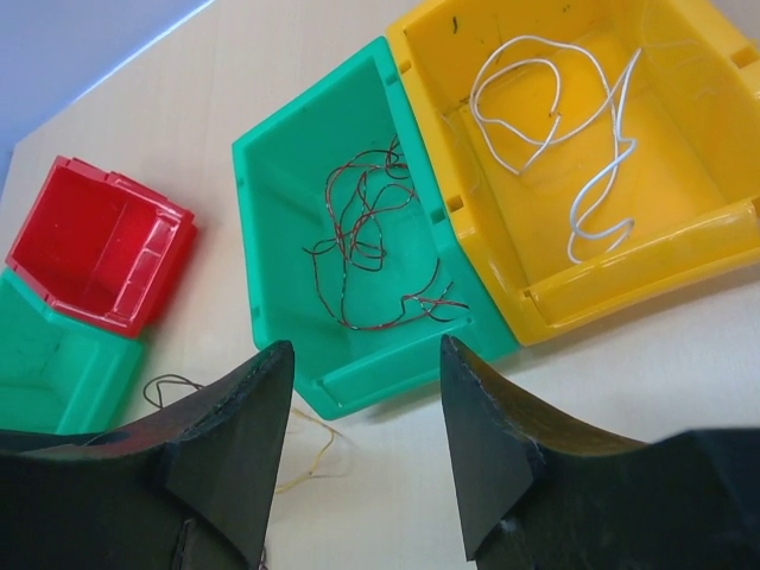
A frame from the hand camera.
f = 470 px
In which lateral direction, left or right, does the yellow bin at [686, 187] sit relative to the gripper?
right
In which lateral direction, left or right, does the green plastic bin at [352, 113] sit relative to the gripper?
left
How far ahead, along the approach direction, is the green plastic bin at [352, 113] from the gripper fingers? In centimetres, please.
18.5
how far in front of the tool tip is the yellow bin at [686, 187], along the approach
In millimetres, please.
98
